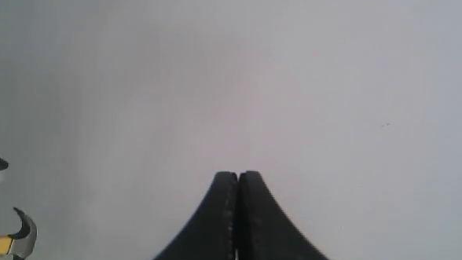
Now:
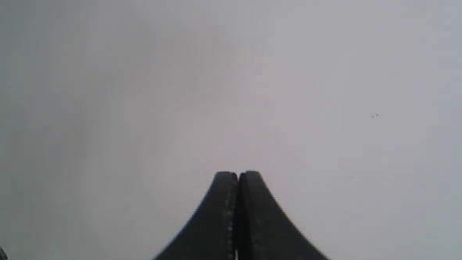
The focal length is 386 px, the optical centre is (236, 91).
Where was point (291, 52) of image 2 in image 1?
[302, 59]
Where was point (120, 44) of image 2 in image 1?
[132, 47]
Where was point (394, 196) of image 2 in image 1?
[403, 207]
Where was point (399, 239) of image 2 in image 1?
[408, 250]
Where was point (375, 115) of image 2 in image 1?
[386, 125]
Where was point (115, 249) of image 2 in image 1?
[122, 251]
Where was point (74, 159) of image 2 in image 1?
[83, 160]
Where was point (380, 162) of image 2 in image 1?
[390, 172]
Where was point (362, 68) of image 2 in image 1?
[373, 77]
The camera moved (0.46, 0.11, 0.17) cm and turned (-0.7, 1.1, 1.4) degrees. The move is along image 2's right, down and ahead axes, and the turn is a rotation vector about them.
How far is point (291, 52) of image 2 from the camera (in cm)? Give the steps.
Match in image 1: (302, 59)
Lens distortion: small
With the camera's turn undone = (302, 59) rotated by (0.7, -1.1, -1.4) degrees = (294, 53)
Disparity in x = 294 - 291 = 3 px, too small to triangulate
Depth by eye ≈ 69.0 cm
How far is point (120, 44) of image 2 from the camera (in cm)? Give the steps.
Match in image 1: (132, 47)
Lens distortion: small
With the camera's turn undone = (132, 47) rotated by (0.7, -1.1, -1.4) degrees = (123, 45)
Disparity in x = 123 - 120 = 3 px, too small to triangulate
Depth by eye ≈ 81.0 cm
